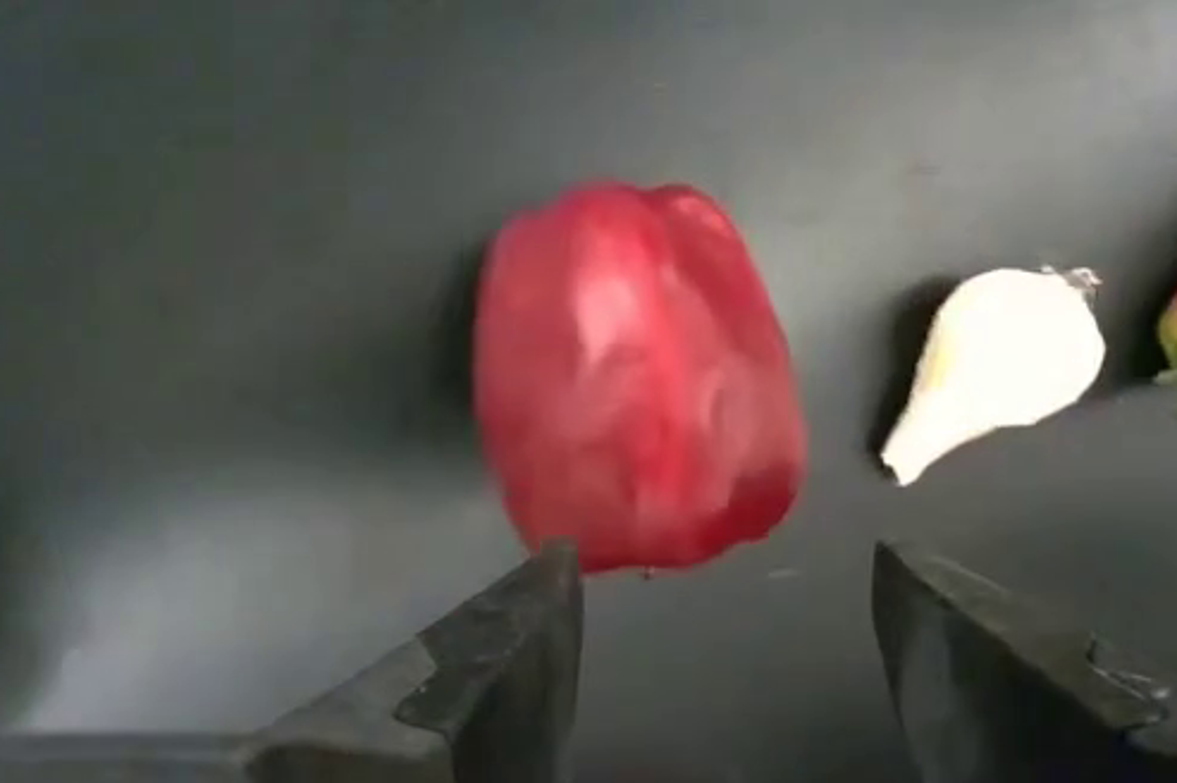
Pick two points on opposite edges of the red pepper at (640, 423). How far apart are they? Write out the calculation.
True size ≈ 7.4 cm
Opposite edges: (591, 183), (670, 567)
Size in the image = √((670 − 591)² + (567 − 183)²) = 392 px
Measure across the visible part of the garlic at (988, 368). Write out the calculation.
True size ≈ 3.8 cm
Opposite edges: (952, 293), (1016, 426)
Size in the image = √((1016 − 952)² + (426 − 293)²) = 148 px
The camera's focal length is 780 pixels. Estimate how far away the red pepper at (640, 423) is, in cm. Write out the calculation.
Depth = focal length × true size ÷ size in the image = 780 × 7.4 ÷ 392 = 14.7 cm
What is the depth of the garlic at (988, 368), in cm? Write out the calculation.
Depth = focal length × true size ÷ size in the image = 780 × 3.8 ÷ 148 = 20.0 cm
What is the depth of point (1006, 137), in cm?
22.1
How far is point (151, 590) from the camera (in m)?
0.183
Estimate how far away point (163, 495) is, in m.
0.180
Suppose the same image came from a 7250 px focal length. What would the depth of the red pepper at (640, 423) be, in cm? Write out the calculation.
Depth = focal length × true size ÷ size in the image = 7250 × 7.4 ÷ 392 = 136.9 cm
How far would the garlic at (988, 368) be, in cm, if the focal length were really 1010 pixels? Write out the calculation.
Depth = focal length × true size ÷ size in the image = 1010 × 3.8 ÷ 148 = 25.9 cm
